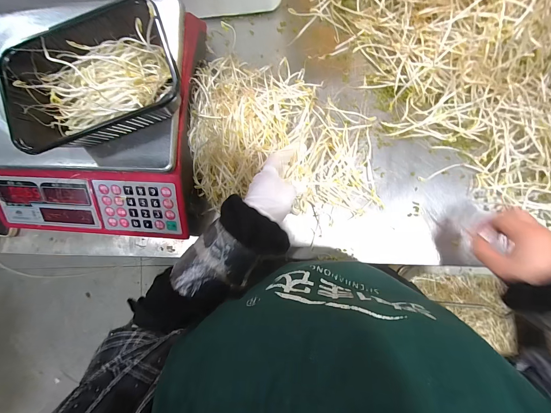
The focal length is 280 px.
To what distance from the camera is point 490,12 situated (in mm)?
342

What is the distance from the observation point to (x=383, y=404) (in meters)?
0.16

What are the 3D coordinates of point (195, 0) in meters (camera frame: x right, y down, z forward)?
(-0.119, -0.308, 0.404)

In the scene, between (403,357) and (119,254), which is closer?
(403,357)

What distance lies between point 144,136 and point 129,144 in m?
0.02

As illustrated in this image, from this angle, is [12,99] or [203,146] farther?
[203,146]

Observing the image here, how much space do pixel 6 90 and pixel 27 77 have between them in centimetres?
2.8

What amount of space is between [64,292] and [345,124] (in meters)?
1.35

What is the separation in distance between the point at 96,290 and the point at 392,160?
1.35 metres

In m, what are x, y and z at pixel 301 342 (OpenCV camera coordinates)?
(0.018, 0.094, 0.196)

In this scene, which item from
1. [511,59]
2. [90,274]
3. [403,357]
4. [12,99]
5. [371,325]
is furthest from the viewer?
[90,274]

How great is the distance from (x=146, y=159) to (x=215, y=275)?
0.16 metres

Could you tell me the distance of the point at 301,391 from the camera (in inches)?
6.91

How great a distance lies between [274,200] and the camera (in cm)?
33.6

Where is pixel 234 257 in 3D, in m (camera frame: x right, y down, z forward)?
(-0.046, 0.057, 0.312)

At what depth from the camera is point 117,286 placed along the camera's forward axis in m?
1.27

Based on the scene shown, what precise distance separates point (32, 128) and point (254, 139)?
254mm

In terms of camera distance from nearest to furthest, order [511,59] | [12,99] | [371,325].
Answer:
[371,325]
[12,99]
[511,59]

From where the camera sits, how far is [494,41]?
0.35 metres

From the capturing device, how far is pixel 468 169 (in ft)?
1.32

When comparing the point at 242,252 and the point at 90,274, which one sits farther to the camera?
the point at 90,274

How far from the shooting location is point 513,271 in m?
0.29

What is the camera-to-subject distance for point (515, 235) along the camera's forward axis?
0.953 feet
